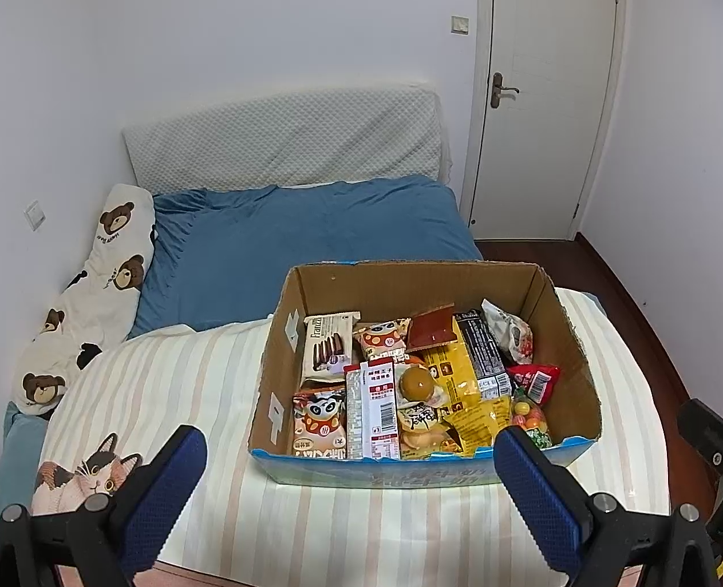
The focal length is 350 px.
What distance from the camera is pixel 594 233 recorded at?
196.5 cm

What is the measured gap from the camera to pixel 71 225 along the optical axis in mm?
1050

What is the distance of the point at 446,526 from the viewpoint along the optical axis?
306 mm

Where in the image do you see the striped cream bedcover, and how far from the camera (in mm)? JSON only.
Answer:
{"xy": [162, 383], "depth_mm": 427}

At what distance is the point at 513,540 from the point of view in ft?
0.927

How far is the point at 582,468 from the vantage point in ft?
1.046

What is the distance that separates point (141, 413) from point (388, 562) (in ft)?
1.231

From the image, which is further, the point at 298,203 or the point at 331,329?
the point at 298,203

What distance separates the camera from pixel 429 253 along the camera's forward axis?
46.79 inches

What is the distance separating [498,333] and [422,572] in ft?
1.006

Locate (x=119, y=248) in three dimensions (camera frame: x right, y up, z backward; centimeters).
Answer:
(-96.4, 20.4, -115.1)

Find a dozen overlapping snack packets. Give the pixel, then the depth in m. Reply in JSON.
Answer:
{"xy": [420, 388], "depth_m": 0.381}

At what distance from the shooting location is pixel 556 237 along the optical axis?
2.178 meters

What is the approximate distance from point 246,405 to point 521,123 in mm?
1948

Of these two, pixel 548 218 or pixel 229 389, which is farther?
pixel 548 218

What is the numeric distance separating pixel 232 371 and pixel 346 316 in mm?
176

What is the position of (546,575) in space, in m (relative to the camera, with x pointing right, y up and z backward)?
(0.212, -0.303, -0.248)

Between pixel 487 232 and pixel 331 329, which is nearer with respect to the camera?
pixel 331 329

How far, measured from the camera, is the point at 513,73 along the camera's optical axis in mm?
1444
